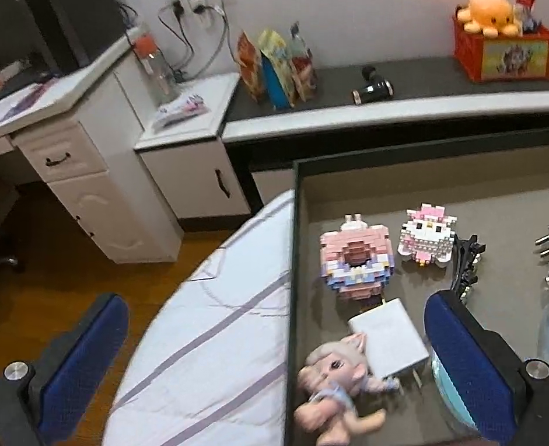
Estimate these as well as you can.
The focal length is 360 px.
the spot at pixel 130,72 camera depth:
1064 mm.
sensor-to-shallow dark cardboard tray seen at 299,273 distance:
256 mm.
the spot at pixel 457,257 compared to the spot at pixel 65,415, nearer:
The spot at pixel 65,415.
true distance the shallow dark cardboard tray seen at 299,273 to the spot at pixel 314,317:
37 mm.
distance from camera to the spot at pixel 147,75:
1150 mm.
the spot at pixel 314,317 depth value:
263 mm.
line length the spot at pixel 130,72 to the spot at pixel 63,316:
982 mm.
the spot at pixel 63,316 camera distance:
1250 mm.
